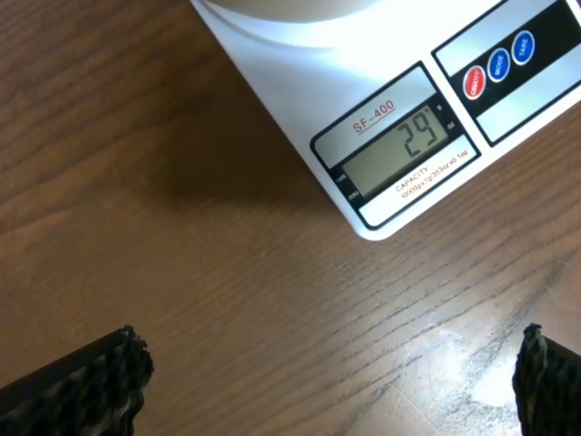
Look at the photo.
does the gripper need to shift left to line up with the blue buttons
(A) No (B) Yes
-> (A)
Would the jaws have to travel up or down in the wrist-cam image to be aimed directly at the red button?
(A) down (B) up
-> (B)
the LCD display relative to the jaws, all three axes please
(A) 3 cm to the left / 2 cm down / 12 cm forward (B) 3 cm to the left / 2 cm up / 12 cm forward (C) 3 cm to the right / 2 cm down / 12 cm forward (D) 3 cm to the right / 2 cm up / 12 cm forward
-> (D)
